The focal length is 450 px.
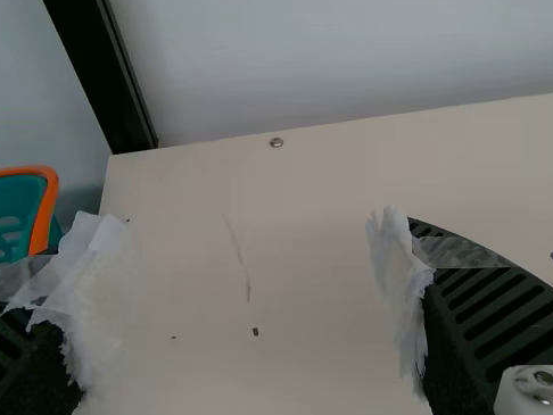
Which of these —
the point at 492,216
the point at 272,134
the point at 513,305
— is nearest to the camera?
the point at 513,305

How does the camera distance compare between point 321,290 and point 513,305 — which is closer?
point 513,305

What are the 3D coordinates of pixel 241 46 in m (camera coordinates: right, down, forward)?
(-0.033, -0.157, 0.440)

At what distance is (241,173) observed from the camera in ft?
1.36

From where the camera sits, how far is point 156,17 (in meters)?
0.41

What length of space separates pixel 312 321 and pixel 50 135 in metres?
0.34

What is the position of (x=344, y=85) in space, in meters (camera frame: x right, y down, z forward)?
(0.073, -0.131, 0.480)

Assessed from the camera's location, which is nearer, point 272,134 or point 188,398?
point 188,398

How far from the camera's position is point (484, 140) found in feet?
1.40

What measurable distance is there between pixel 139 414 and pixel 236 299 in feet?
0.32

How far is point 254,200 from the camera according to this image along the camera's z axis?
39.2cm

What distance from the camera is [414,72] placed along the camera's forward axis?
0.48 meters

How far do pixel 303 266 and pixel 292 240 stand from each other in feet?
0.09

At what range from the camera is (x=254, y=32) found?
1.414 feet

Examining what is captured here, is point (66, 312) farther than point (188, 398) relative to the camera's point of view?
No

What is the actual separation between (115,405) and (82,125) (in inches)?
11.72

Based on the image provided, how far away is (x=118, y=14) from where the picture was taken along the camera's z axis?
0.41 m

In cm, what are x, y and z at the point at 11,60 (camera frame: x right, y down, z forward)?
(-24.1, -13.4, 41.6)

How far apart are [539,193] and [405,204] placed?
11.9cm

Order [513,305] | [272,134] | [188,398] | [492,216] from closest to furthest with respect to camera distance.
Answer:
[513,305]
[188,398]
[492,216]
[272,134]

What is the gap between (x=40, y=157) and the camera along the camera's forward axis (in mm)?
490

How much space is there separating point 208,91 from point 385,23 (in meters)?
0.19

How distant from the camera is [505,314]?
0.08 m
